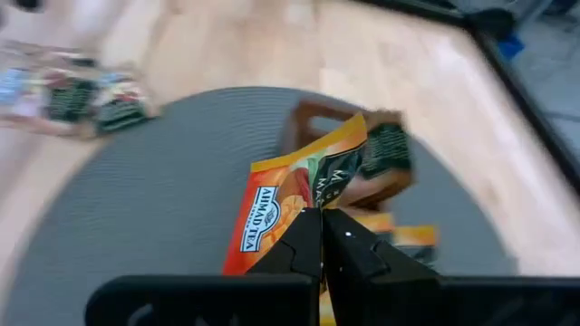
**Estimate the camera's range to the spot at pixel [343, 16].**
45.4cm, roughly.

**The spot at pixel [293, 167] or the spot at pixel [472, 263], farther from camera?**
The spot at pixel [472, 263] is further away.

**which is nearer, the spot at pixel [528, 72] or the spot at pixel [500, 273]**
The spot at pixel [500, 273] is in front.

